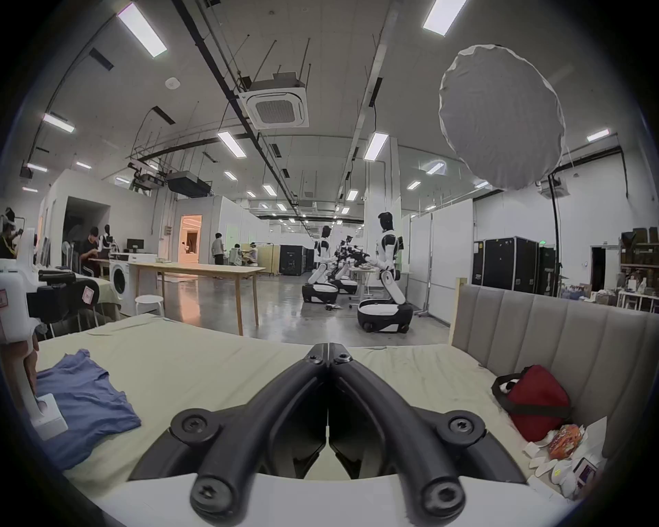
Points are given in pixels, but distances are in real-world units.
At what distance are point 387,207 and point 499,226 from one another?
14.079 feet

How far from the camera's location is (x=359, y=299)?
4.303 meters

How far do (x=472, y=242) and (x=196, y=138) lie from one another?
830.1cm

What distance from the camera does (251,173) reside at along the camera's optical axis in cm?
766.2

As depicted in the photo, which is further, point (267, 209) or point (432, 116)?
point (267, 209)

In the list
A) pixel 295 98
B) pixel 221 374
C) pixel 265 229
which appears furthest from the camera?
pixel 265 229

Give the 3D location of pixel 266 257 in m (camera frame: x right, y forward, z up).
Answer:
(-2.598, 7.684, 0.240)

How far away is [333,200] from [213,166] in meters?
5.893

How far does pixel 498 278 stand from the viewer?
288.9 centimetres

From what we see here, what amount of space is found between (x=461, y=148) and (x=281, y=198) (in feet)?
27.293

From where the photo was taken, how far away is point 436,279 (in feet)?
9.295

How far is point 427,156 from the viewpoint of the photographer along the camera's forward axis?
610.1cm

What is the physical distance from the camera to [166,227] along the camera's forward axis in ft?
18.851

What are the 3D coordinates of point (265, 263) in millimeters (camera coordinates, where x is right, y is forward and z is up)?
(-2633, 7701, 2)

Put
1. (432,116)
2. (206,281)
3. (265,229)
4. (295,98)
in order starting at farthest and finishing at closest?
1. (265,229)
2. (206,281)
3. (432,116)
4. (295,98)

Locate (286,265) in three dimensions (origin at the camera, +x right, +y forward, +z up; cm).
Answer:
(-183.6, 805.0, -7.0)

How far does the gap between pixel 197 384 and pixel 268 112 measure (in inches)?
140.58

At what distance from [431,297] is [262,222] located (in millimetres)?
7110

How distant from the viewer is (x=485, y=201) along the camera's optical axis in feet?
18.901

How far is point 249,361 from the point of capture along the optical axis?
0.697 m

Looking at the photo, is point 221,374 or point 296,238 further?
point 296,238

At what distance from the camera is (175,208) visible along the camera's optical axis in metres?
6.088
